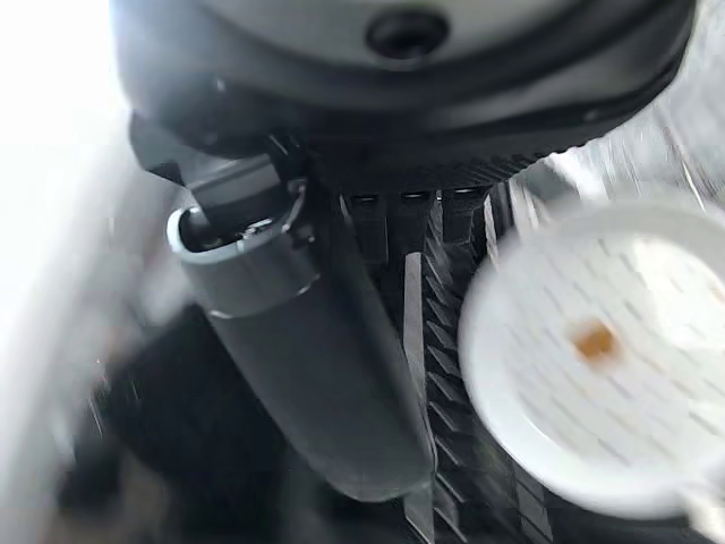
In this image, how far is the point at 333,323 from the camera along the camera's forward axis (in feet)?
0.200

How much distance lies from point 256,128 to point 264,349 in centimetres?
3.6

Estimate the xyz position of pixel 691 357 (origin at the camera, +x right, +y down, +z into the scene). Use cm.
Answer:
(26.1, 5.9, 26.8)

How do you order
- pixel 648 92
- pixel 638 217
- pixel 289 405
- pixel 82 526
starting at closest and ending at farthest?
pixel 648 92
pixel 289 405
pixel 82 526
pixel 638 217

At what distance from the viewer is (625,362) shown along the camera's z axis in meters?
0.287

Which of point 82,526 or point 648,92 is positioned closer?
point 648,92

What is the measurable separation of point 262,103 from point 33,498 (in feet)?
0.608

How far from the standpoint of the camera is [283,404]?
68 mm

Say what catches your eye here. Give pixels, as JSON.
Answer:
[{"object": "plate", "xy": [588, 350]}]

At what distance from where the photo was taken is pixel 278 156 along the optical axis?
50mm

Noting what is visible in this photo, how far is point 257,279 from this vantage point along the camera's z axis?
2.09 inches

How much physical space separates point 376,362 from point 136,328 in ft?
0.526

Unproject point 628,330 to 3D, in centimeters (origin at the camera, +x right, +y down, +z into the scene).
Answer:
(22.5, 4.0, 28.8)

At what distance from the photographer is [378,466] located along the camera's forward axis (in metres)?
0.085

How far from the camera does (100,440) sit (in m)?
0.148

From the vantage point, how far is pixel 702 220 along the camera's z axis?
0.261 metres

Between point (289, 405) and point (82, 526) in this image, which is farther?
point (82, 526)

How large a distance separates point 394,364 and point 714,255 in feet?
1.079
